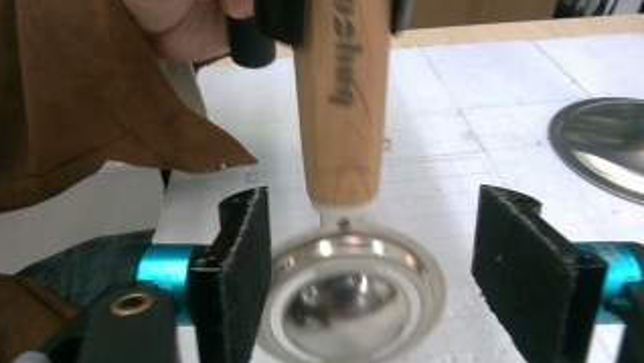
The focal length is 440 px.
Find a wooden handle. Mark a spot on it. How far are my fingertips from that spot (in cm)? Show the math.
Where the fingertips would meet: at (362, 229), depth: about 11.2 cm
Wooden handle: at (341, 53), depth: about 10.3 cm
Ahead = object depth - fingertip depth = 10.3 - 11.2 = -0.9 cm
Right of the fingertips: about -0.6 cm
Down from the fingertips: about -4.2 cm
Straight-line distance = sqrt(ahead^2 + right^2 + down^2) = sqrt((-0.9)^2 + (-0.6)^2 + (-4.2)^2) = 4.3 cm
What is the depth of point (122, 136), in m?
0.25
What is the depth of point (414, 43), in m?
0.55
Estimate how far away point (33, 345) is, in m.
0.31
